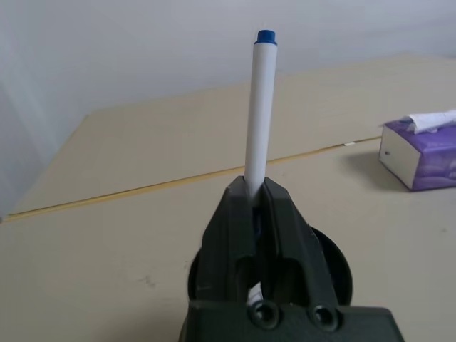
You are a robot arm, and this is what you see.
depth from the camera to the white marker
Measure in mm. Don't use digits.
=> one hundred fifteen millimetres
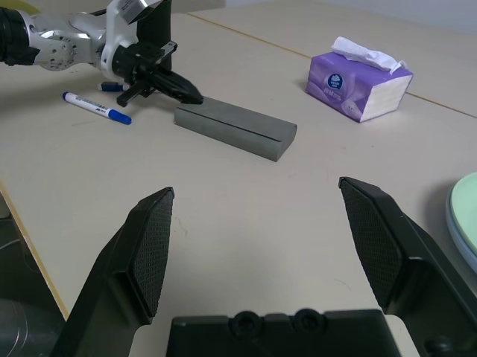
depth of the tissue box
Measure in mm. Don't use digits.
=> four hundred five millimetres
